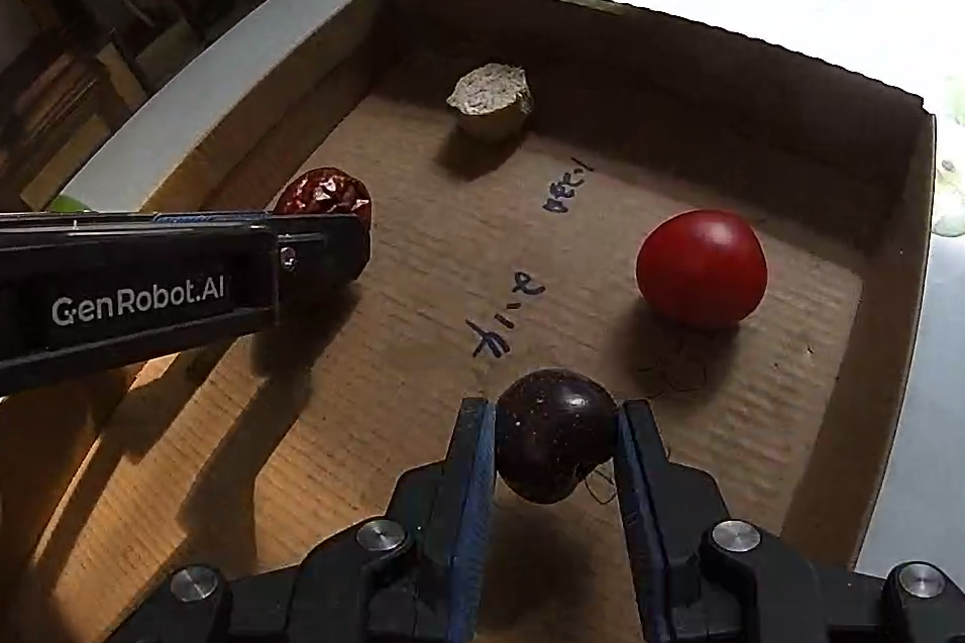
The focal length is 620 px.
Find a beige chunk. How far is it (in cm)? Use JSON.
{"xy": [493, 102], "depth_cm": 19.0}
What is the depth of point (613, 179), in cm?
18.6
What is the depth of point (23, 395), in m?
0.132
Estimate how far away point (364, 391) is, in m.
0.156
